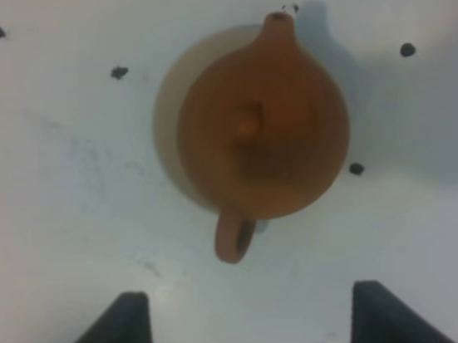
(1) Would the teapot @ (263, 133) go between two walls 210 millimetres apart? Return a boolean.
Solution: true
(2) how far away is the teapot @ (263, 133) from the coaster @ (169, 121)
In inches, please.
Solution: ~3.7 inches
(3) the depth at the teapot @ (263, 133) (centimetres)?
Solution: The depth is 22.7 centimetres.
